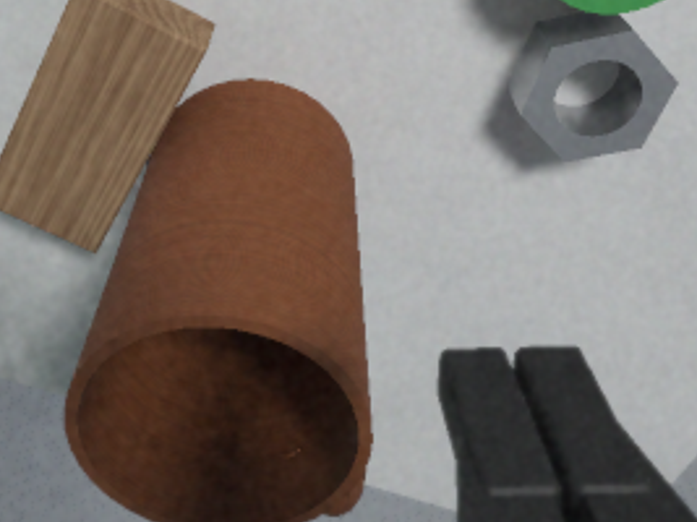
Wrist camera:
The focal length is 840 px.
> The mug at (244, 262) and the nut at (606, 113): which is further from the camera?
the nut
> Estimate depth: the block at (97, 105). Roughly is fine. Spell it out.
twenty-four centimetres
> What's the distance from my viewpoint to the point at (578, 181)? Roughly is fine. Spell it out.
twenty-nine centimetres
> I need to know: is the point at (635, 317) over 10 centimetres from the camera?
yes
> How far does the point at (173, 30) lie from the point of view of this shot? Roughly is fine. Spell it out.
twenty-three centimetres
